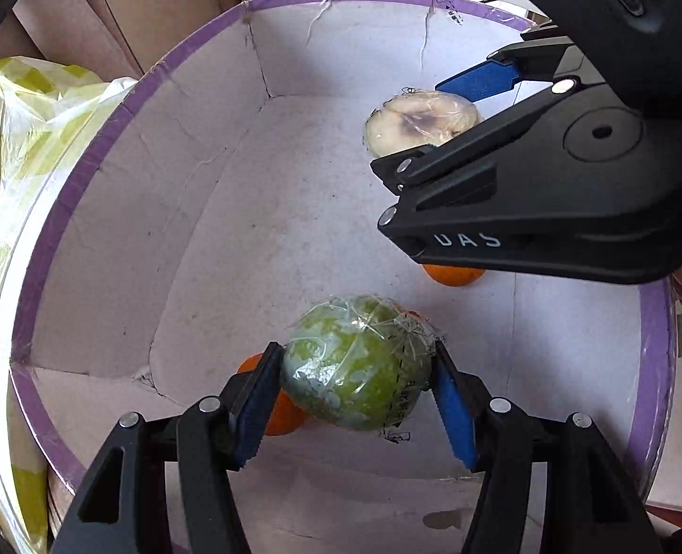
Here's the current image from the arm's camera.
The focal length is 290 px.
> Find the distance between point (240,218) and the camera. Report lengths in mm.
approximately 203 mm
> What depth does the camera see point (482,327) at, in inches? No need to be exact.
approximately 6 in
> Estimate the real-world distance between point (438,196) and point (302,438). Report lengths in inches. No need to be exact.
approximately 6 in
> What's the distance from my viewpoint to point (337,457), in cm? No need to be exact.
approximately 14 cm
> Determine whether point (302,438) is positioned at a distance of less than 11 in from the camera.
yes
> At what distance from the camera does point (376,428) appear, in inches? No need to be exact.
approximately 3 in
